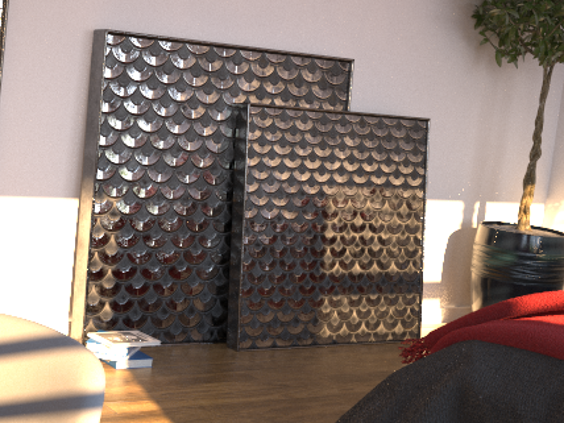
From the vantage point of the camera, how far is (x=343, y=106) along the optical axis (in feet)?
17.0

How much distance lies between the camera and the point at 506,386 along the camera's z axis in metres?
3.34

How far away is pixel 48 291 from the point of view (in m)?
4.56

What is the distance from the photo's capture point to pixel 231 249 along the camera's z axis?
15.9 ft

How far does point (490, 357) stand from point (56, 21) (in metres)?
2.07

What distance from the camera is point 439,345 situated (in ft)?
12.2

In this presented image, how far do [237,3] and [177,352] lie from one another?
4.81 feet

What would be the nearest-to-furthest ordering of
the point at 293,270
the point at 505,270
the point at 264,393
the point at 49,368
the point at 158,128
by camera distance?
the point at 49,368 < the point at 264,393 < the point at 158,128 < the point at 293,270 < the point at 505,270

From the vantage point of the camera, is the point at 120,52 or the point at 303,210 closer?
the point at 120,52

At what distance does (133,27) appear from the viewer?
4.58 meters

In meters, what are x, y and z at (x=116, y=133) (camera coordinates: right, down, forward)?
(-0.64, -0.30, 4.50)

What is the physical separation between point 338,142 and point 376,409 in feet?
5.66

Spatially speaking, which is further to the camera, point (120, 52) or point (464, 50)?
point (464, 50)

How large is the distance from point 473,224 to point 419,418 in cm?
259

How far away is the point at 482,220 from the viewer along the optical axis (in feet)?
19.5

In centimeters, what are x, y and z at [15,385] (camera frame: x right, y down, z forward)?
(-29, 19, 126)

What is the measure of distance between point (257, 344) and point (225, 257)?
383 mm

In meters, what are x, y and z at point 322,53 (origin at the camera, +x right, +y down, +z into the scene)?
(0.18, -0.70, 5.16)

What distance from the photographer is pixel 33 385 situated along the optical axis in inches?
48.6

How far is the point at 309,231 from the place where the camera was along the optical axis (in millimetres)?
4998

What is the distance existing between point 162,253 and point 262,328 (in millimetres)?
542

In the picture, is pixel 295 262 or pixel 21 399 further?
pixel 295 262

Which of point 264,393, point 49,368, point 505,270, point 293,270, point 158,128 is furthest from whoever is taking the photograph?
point 505,270
